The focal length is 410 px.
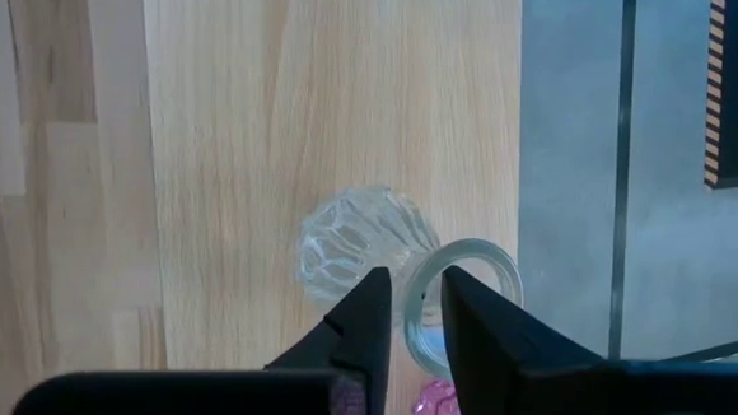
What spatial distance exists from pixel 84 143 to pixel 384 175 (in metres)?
0.222

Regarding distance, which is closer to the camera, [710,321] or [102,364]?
[102,364]

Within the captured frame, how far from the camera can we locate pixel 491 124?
0.777 feet

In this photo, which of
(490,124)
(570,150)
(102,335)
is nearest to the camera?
(490,124)

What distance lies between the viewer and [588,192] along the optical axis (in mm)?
1589

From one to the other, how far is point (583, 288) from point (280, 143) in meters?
1.722

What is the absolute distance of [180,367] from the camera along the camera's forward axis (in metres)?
0.187

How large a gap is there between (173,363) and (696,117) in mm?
2265

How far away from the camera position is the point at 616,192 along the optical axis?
1646 millimetres

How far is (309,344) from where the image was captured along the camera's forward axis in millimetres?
66

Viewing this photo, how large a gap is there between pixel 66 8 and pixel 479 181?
29.6cm

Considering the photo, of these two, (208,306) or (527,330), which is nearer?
(527,330)

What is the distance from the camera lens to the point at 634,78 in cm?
163.1

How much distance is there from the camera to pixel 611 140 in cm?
161.2

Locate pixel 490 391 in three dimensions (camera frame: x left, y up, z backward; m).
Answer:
(-0.021, -0.032, -0.070)

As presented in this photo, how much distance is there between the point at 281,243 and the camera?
0.654 ft

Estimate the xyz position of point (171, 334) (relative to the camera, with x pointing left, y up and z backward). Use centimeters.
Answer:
(8.9, -5.7, -18.5)
